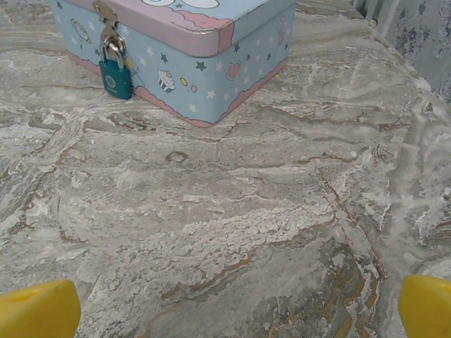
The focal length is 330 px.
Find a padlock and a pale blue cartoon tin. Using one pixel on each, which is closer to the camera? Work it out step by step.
Padlock: pixel (116, 75), depth ≈ 24.3 cm
Pale blue cartoon tin: pixel (219, 64), depth ≈ 20.8 cm
Compare the depths: 20.8 < 24.3
Answer: pale blue cartoon tin
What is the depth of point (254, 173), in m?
0.213
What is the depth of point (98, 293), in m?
0.157
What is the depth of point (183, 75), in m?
0.215
